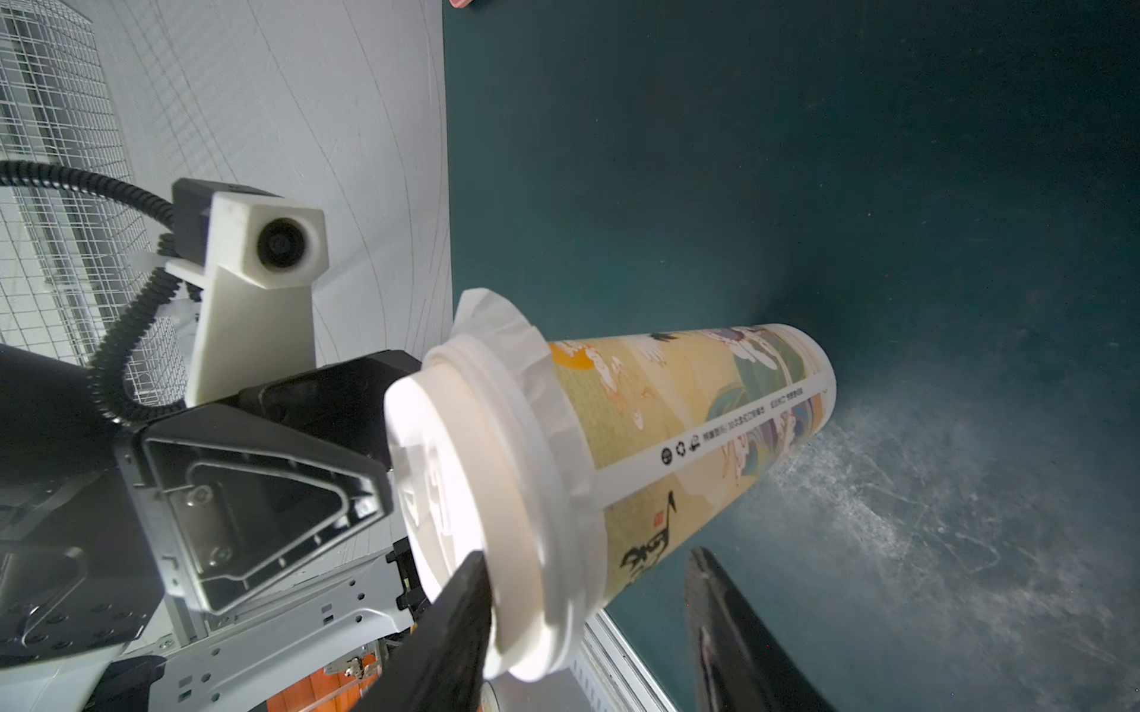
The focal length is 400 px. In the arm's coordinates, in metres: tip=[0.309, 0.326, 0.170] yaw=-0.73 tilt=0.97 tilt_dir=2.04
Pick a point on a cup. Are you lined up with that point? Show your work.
Cup: pixel (572, 453)
Going straight down, the gripper lands at: (577, 579)
Error right in the image: about -0.001 m
Error up in the image: about 0.029 m
Image right, in the arm's axes = (cos(yaw), sin(yaw)) = (cos(-0.73), sin(-0.73)) = (0.745, -0.667)
Image up, in the arm's axes = (-sin(yaw), cos(yaw)) = (0.667, 0.745)
Move = error right * image right + error up * image up = -0.001 * (0.745, -0.667) + 0.029 * (0.667, 0.745) = (0.019, 0.022) m
New position = tip + move = (0.309, 0.326) + (0.019, 0.022) = (0.328, 0.348) m
Length of the move = sqrt(0.019^2 + 0.022^2) = 0.029 m
Lined up (within 0.02 m)? 0.029 >= 0.02, so no
